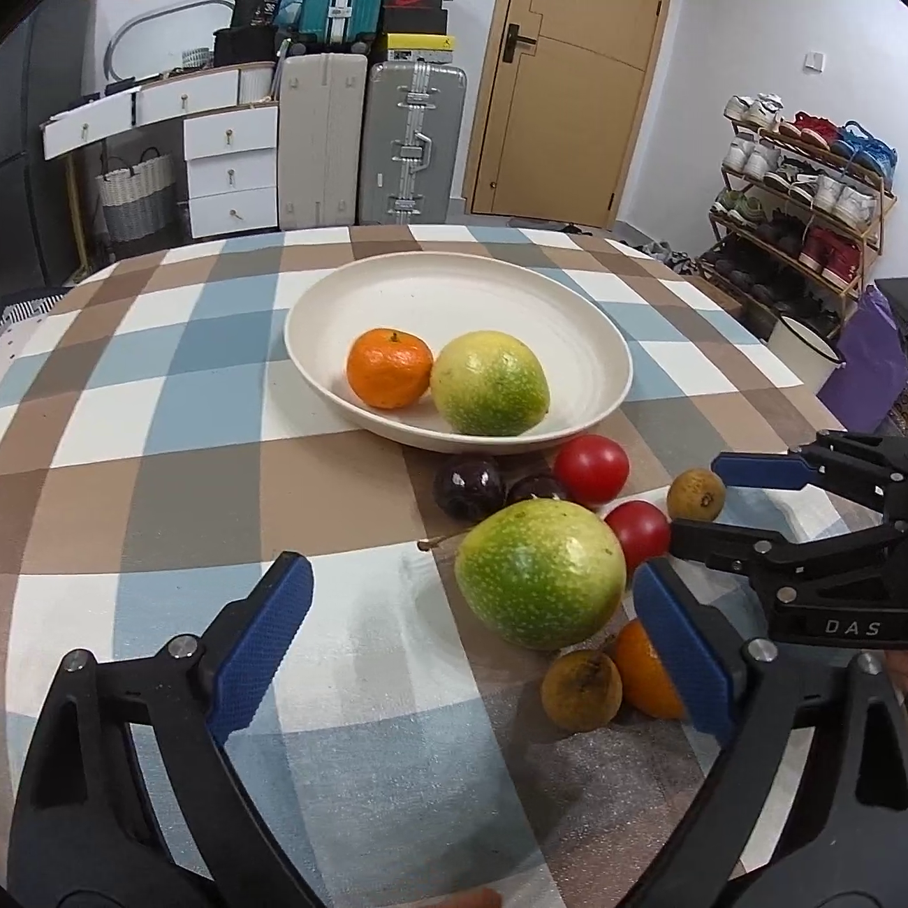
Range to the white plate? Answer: 31.1 cm
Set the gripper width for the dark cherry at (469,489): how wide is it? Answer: 3.0 cm
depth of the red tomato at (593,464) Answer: 17.9 cm
